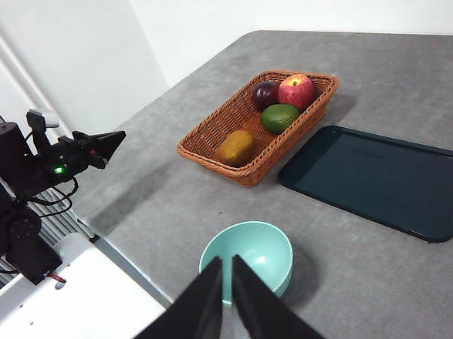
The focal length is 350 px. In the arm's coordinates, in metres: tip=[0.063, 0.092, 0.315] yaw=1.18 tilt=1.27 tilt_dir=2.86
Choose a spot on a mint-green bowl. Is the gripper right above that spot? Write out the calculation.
Mint-green bowl: pixel (262, 246)
Where the gripper would land: below the image
Offset right in the image ≈ -0.044 m
Offset up in the image ≈ 0.238 m
Image right, in the arm's axes = (cos(yaw), sin(yaw)) = (cos(1.18), sin(1.18)) = (0.381, 0.925)
Image up, in the arm's axes = (-sin(yaw), cos(yaw)) = (-0.925, 0.381)
Move = offset right × image right + offset up × image up = -0.044 × (0.381, 0.925) + 0.238 × (-0.925, 0.381) = (-0.237, 0.050) m
Goal = tip + move = (0.063, 0.092) + (-0.237, 0.050) = (-0.174, 0.142) m
Distance to move = √((-0.237)² + 0.050²) = 0.242 m
Lined up (within 0.02 m)? 0.242 ≥ 0.02, so no
